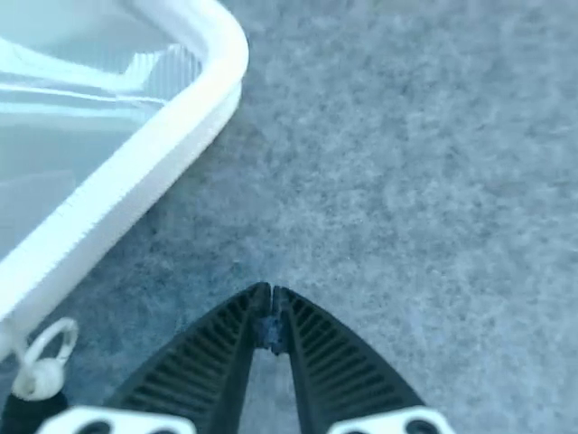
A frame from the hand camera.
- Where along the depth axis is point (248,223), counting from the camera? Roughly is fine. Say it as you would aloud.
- Thirteen centimetres
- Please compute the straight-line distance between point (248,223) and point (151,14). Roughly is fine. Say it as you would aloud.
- Eight centimetres
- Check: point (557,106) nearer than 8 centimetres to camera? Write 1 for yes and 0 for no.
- 0
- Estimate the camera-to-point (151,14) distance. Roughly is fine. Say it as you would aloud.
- Fourteen centimetres
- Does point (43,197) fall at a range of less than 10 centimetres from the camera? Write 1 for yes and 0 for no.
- 0
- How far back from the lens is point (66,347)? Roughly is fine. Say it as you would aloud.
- Thirteen centimetres
